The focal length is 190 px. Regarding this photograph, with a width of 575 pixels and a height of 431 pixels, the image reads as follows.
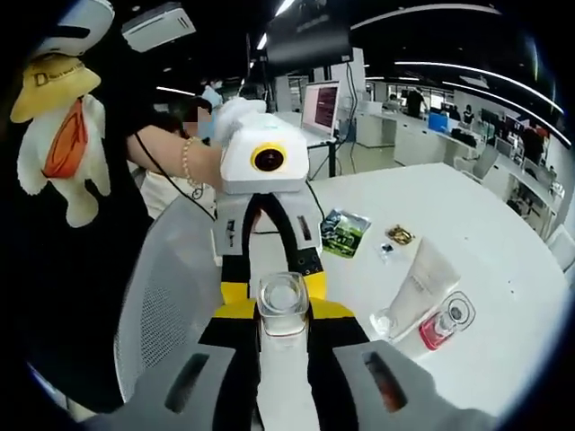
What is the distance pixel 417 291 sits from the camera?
0.154 m

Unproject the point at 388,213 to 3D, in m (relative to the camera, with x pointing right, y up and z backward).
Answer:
(0.299, 0.007, -0.490)

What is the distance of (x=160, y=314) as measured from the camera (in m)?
0.196

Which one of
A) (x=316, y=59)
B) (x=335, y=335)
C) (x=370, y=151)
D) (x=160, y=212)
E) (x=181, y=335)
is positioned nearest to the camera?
(x=335, y=335)

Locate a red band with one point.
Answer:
(444, 320)

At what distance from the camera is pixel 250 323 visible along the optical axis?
0.080 m

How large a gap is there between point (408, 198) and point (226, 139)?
0.607m

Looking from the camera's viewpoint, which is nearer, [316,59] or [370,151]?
[316,59]

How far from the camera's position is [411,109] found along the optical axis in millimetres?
3133

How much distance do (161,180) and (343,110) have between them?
408.1cm

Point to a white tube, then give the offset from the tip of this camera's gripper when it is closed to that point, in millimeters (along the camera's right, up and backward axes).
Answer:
(421, 285), offset (129, -17, -20)

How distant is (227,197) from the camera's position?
0.556 feet

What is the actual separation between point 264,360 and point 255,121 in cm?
30.7

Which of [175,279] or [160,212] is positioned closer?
[175,279]

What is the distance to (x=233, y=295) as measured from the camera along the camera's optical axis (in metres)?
0.127

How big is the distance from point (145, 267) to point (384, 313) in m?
0.323

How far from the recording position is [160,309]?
203mm

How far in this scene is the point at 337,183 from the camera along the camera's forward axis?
66.6cm

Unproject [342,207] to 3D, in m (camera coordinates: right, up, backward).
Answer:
(0.168, 0.023, -0.534)
